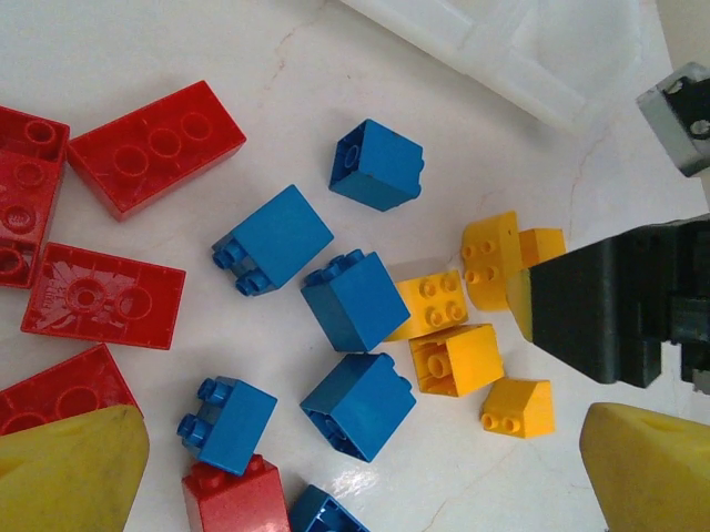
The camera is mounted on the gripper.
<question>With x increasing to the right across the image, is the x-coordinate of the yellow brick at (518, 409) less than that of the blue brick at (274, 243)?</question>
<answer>no</answer>
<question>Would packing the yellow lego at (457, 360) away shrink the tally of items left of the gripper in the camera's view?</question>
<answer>no</answer>
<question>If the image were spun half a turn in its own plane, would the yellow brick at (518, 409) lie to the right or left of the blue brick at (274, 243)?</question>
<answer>left</answer>
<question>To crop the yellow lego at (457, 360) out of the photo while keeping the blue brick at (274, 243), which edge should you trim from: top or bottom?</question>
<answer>bottom</answer>
